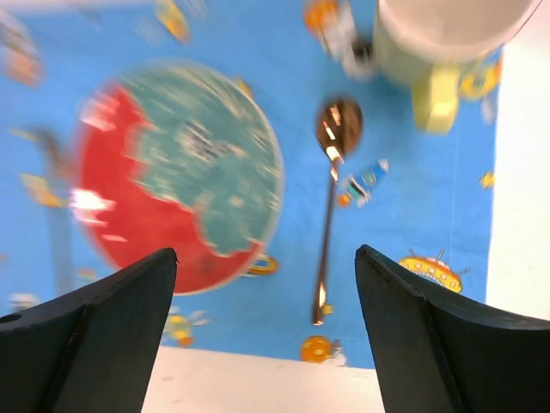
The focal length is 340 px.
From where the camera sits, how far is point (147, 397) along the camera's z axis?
1.238 feet

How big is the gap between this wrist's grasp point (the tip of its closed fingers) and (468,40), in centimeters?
16.4

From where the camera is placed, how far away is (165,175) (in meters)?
0.339

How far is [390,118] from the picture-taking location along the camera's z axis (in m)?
0.298

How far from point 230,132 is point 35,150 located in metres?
0.235

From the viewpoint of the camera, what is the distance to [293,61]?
311 mm

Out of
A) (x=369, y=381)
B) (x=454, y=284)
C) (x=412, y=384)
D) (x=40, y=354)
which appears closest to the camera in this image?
(x=40, y=354)

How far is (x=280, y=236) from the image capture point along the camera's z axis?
328 mm

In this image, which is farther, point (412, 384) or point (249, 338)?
point (249, 338)

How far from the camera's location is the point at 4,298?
40.5 cm

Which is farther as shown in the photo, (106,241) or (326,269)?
(106,241)

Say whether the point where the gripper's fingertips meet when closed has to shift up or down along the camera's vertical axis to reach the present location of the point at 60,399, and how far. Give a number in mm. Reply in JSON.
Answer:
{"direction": "down", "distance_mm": 21}

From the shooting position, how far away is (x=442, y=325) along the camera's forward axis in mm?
71

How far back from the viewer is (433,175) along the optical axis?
0.296m

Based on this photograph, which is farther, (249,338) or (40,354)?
(249,338)

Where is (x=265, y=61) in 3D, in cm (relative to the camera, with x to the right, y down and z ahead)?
(-1.0, -13.8, 31.6)

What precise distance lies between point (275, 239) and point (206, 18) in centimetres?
22.3

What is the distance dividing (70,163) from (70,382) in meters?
0.355

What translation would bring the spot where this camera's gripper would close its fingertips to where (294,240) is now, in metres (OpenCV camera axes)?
(0.022, 0.011, 0.177)

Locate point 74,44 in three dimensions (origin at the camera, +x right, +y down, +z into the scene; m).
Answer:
(-0.214, -0.174, 0.355)

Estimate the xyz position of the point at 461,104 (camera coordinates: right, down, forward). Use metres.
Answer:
(0.157, -0.089, 0.286)

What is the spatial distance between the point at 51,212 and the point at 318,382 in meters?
0.342

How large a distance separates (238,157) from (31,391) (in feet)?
0.882

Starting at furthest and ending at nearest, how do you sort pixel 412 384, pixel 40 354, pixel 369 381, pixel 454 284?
pixel 369 381
pixel 454 284
pixel 412 384
pixel 40 354

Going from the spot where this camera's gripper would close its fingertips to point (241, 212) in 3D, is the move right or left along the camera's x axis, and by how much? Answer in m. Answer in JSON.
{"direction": "left", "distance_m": 0.028}

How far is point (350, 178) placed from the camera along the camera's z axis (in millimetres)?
310

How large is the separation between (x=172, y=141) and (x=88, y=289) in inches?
10.16
